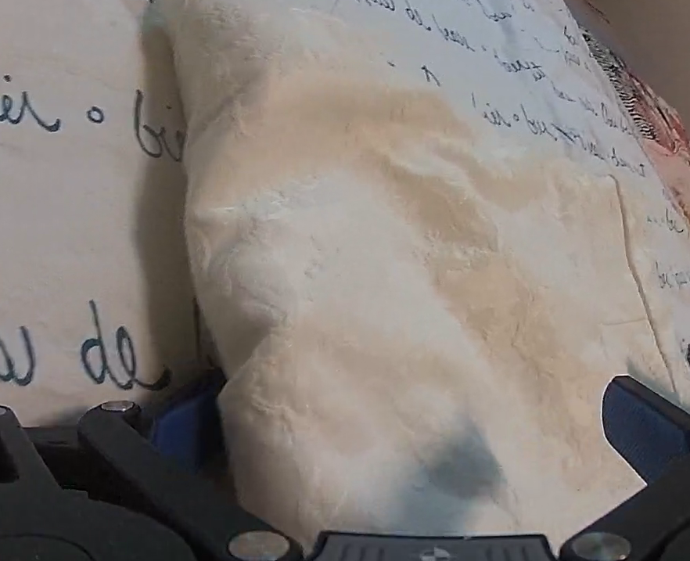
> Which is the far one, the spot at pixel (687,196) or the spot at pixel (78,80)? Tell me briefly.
It would be the spot at pixel (687,196).
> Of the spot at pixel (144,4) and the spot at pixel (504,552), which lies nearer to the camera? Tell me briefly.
The nearer one is the spot at pixel (504,552).
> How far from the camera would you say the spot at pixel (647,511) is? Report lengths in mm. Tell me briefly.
Looks like 65 mm.
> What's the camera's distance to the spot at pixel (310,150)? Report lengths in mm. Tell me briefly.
Roughly 155 mm.
